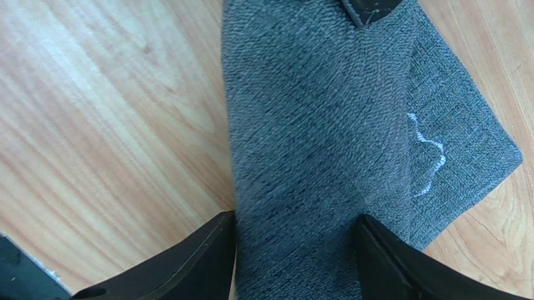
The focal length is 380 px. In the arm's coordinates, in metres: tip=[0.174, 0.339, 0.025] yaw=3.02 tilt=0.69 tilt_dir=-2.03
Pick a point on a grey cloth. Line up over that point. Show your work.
Grey cloth: at (367, 134)
Going straight down, the gripper lands at: (294, 223)
Error right in the image ≈ 0.022 m
Error up in the image ≈ 0.036 m
Image right, in the arm's axes = (cos(yaw), sin(yaw)) = (cos(3.02), sin(3.02)) = (-0.993, 0.121)
Image up, in the arm's axes = (-sin(yaw), cos(yaw)) = (-0.121, -0.993)
Move = error right * image right + error up * image up = 0.022 * (-0.993, 0.121) + 0.036 * (-0.121, -0.993) = (-0.026, -0.033) m
New position = tip + move = (0.174, 0.339) + (-0.026, -0.033) = (0.148, 0.306) m
Length of the move = sqrt((-0.026)^2 + (-0.033)^2) = 0.042 m
Already lined up (within 0.02 m)? 0.042 >= 0.02, so no
